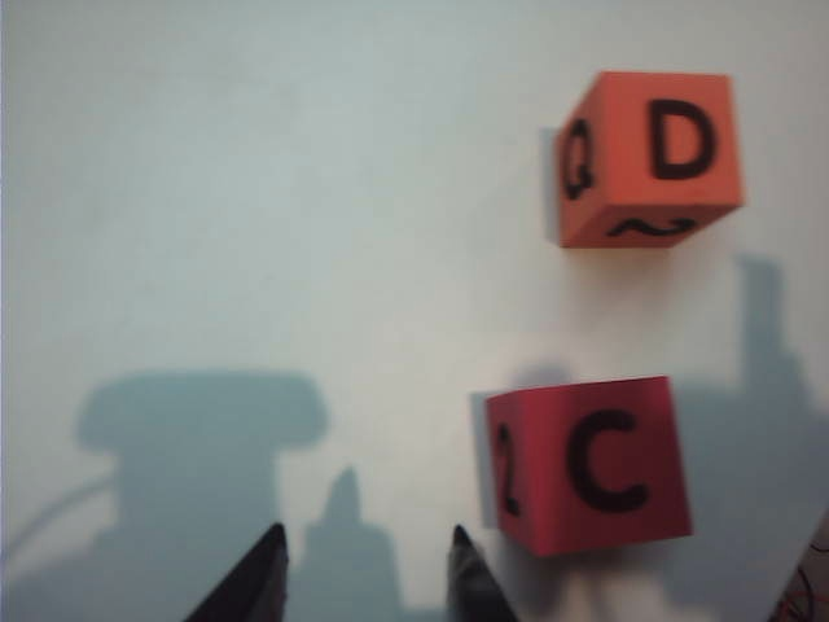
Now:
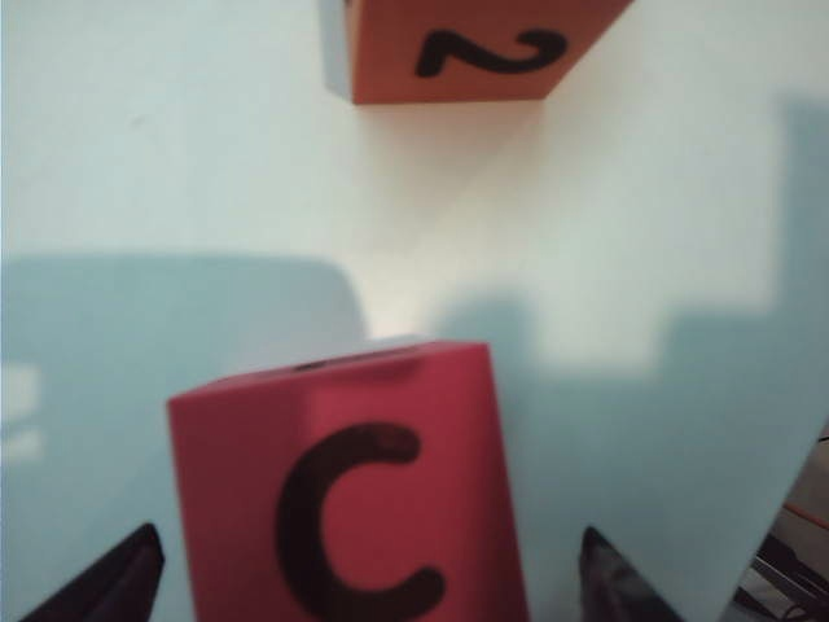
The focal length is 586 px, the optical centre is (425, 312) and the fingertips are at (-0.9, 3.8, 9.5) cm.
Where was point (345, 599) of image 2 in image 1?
[599, 494]
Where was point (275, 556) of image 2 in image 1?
[566, 469]
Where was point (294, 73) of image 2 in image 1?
[527, 229]
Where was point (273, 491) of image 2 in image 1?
[563, 438]
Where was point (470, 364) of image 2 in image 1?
[657, 386]
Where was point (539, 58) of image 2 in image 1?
[676, 230]
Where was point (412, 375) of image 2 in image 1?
[629, 388]
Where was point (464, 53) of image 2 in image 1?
[641, 228]
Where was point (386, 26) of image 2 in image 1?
[608, 216]
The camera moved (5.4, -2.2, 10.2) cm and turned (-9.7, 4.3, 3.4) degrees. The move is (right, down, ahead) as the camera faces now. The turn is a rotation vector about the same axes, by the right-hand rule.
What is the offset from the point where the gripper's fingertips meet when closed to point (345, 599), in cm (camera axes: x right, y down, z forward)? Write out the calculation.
Same point in image 1: (599, 494)
Lens distortion: small
Corrected for the turn = (599, 494) rotated by (9.7, -4.3, -3.4) degrees = (554, 379)
Disparity in y = 379 - 599 = -220 px
Pixels from centre = 379 - 312 = 67 px
Depth = (focal length * move down - pixels from centre * move ahead) / disparity = (586 * (-2.2) - 67 * 10.2) / (-220) = (-1289.2 - 683.4) / (-220) = -1972.6 / (-220) = 9.0 cm
Right of the camera = (x - centre x) * depth / focal length = (345 - 425) * 9.0 / 586 = -1.2 cm
Down from the camera = (y - centre y) * depth / focal length = (599 - 312) * 9.0 / 586 = 4.4 cm
Offset = (right, down, depth) - fingertips = (-1.2, 4.4, 9.0) - (-0.9, 3.8, 9.5) = (-0.3, 0.6, -0.5) cm
Is that point where the fingertips would close? yes
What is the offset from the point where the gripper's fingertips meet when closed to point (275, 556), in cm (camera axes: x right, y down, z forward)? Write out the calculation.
Same point in image 1: (566, 469)
Lens distortion: small
Corrected for the turn = (566, 469) rotated by (9.7, -4.3, -3.4) degrees = (523, 358)
Disparity in x = 523 - 275 = 248 px
Pixels from centre = 523 - 425 = 98 px
Depth = (focal length * move right - pixels from centre * move ahead) / disparity = (586 * 5.4 - 98 * 10.2) / 248 = (3164.4 - 999.6) / 248 = 2164.8 / 248 = 8.7 cm
Right of the camera = (x - centre x) * depth / focal length = (275 - 425) * 8.7 / 586 = -2.2 cm
Down from the camera = (y - centre y) * depth / focal length = (556 - 312) * 8.7 / 586 = 3.6 cm
Offset = (right, down, depth) - fingertips = (-2.2, 3.6, 8.7) - (-0.9, 3.8, 9.5) = (-1.3, -0.2, -0.8) cm
Is that point where the fingertips would close? yes
